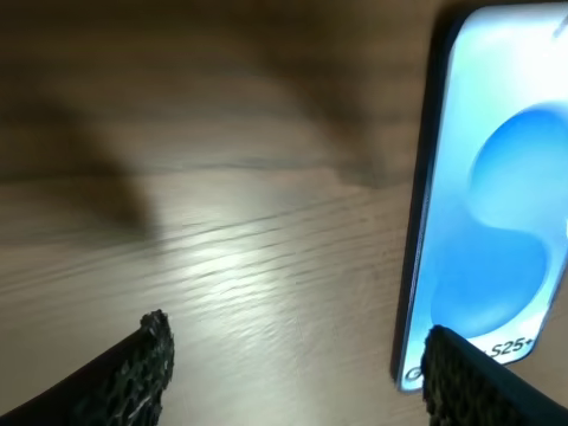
Subtracting the depth of the point at (212, 76) from that of the point at (522, 154) gives 3.0 cm.
Looking through the camera, the point at (537, 213) is about 13.4 cm away.
The point at (210, 191) and the point at (391, 162) sit about 5.3 cm from each other.
